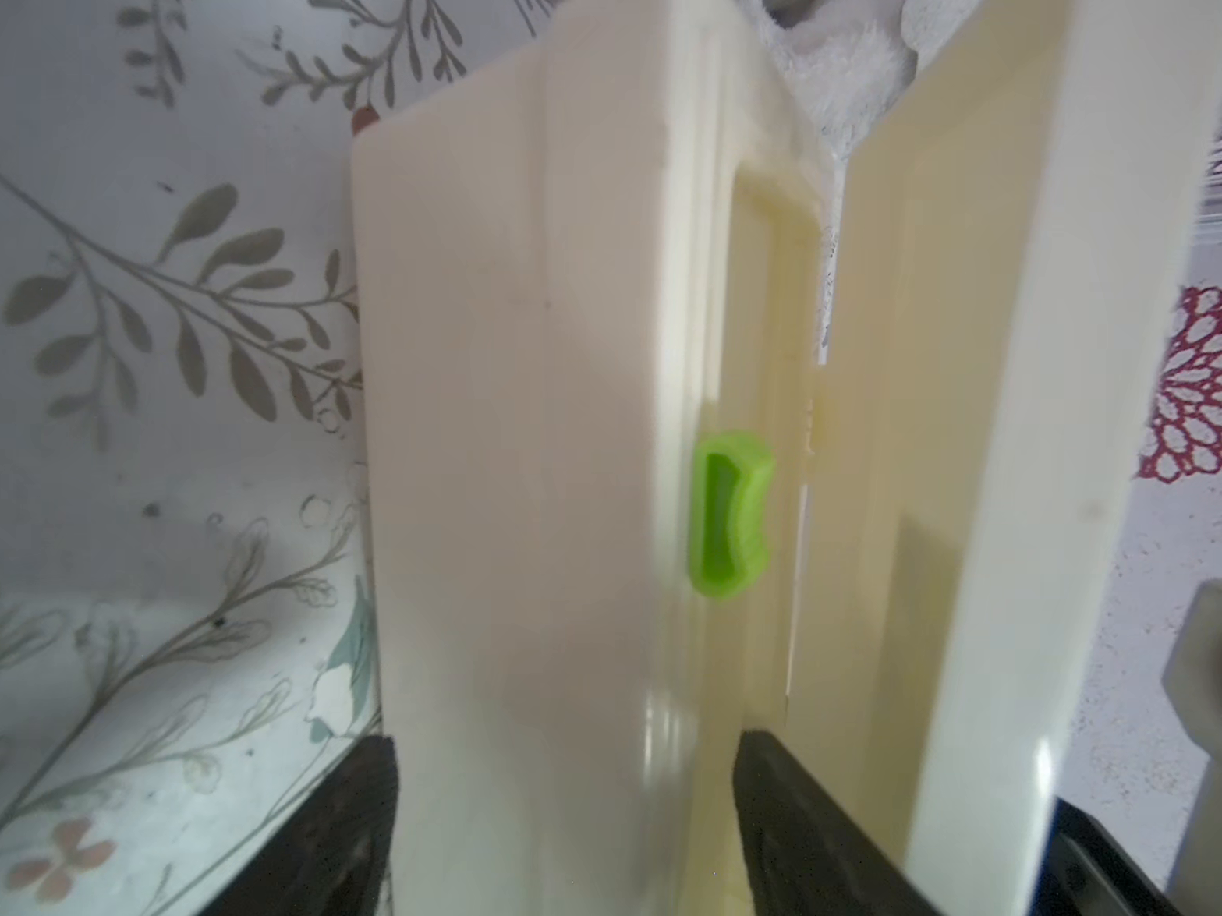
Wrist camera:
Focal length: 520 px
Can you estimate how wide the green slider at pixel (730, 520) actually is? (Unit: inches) 0.5 in
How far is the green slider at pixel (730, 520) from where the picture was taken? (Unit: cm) 8.1 cm
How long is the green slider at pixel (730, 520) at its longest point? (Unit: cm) 2.5 cm
